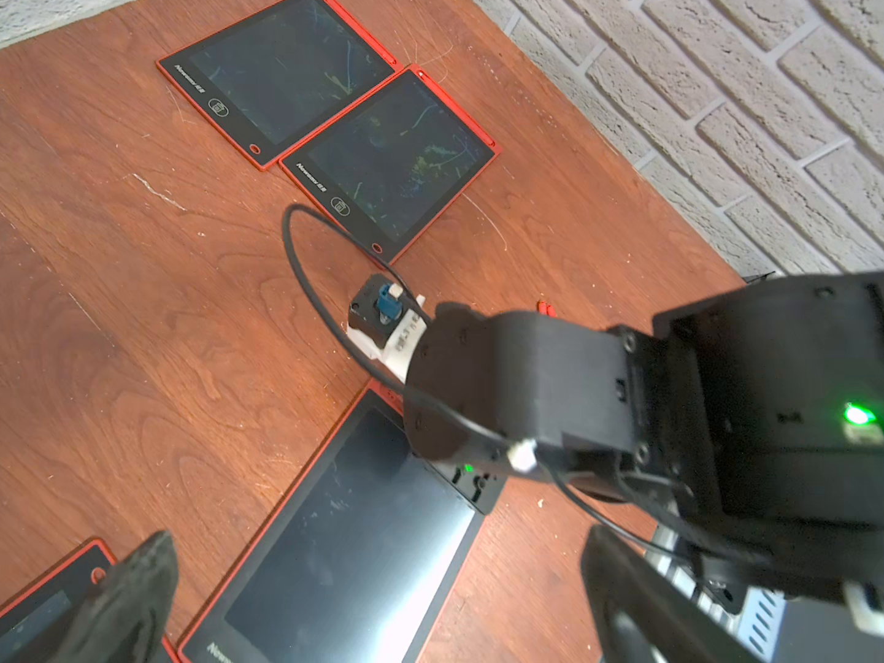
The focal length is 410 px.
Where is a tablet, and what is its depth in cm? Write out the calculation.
Location: (288, 66)
Opposite edges: (245, 18), (322, 125)
Size in the image = sqrt((322 - 245)^2 + (125 - 18)^2) = 132 px
Real size: about 14.0 cm
Depth = focal length * real size / size in the image = 410 * 14.0 / 132 = 43.5 cm
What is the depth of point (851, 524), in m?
0.12
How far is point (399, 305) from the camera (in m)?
0.25
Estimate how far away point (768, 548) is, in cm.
13.1
